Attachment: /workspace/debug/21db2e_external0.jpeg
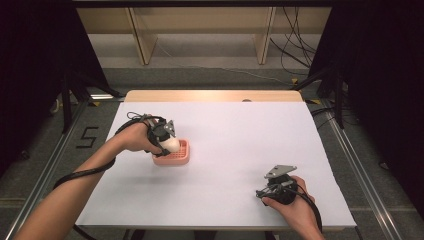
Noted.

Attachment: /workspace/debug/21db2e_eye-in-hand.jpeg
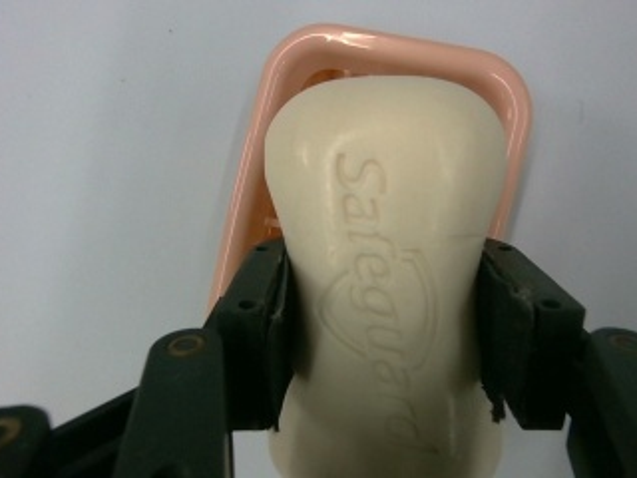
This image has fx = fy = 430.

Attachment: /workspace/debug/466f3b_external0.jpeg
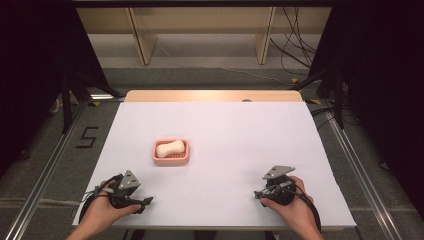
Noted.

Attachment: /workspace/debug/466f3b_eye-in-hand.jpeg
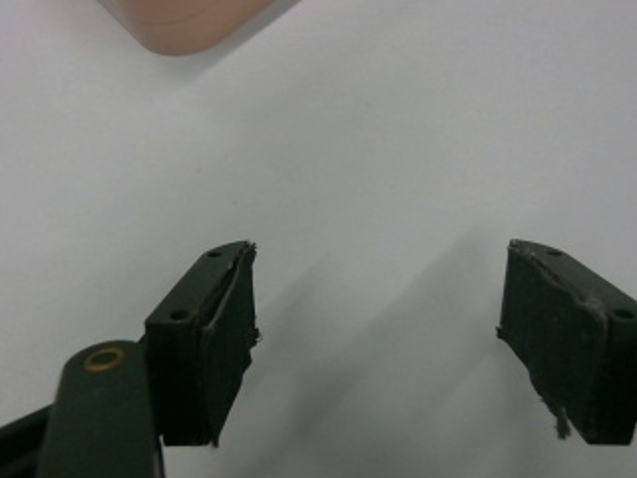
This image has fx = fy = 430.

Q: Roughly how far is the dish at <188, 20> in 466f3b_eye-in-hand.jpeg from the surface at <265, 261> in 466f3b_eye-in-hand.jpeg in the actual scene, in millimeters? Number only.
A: 81
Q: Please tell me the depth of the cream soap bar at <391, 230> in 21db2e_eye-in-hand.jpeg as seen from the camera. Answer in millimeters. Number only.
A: 74
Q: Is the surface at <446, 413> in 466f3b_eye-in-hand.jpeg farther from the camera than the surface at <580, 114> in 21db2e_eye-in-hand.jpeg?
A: No
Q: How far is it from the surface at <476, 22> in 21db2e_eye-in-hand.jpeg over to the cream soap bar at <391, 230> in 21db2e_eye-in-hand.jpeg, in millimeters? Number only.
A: 117
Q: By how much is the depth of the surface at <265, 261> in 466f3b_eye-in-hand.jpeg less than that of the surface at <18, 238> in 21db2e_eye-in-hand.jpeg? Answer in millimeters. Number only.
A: 81
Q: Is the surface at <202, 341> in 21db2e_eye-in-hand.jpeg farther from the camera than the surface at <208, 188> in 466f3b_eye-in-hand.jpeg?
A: No
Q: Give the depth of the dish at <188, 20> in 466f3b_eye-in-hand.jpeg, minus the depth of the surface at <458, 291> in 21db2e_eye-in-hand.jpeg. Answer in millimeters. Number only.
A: 60
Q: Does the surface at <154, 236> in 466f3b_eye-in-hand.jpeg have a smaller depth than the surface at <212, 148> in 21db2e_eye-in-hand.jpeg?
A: Yes
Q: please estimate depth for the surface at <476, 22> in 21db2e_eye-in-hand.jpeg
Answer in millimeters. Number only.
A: 151
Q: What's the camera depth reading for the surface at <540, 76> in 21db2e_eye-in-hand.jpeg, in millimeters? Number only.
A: 147
